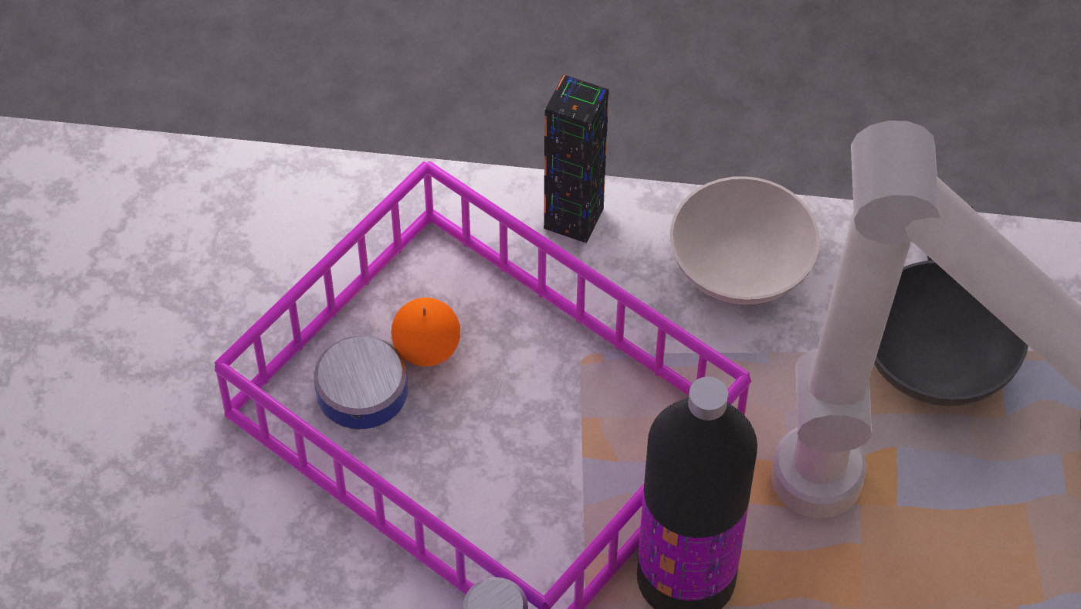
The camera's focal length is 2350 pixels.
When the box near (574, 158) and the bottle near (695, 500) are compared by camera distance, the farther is the box.
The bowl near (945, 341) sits 221cm from the camera.
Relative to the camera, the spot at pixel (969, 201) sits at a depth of 335cm.
